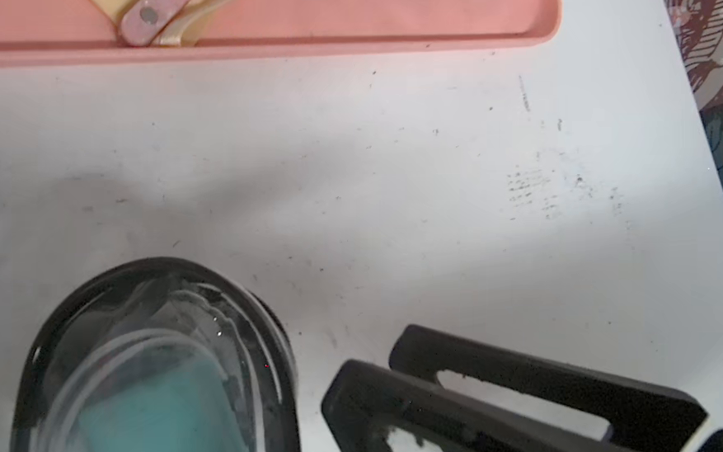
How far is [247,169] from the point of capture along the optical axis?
0.724 feet

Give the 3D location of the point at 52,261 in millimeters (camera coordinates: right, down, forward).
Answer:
(-101, 11, 167)

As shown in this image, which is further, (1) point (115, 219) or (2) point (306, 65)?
(2) point (306, 65)

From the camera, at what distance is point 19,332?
157mm

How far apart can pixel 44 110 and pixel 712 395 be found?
1.448 ft

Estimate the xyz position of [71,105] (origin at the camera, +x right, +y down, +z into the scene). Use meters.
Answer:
(-0.101, -0.039, 0.181)

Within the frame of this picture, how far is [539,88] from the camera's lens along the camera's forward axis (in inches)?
14.29

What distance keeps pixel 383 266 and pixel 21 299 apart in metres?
0.151

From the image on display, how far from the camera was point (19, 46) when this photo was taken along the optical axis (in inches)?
6.68

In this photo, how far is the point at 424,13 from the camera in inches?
11.96

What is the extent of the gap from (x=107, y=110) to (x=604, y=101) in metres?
0.334

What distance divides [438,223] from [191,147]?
0.428 feet

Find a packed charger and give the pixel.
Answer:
(159, 444)

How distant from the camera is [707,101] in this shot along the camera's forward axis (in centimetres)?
56.6

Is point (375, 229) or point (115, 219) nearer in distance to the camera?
point (115, 219)

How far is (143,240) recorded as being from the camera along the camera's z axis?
0.617 ft

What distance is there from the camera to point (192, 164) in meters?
0.206

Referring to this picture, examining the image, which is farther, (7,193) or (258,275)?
(258,275)
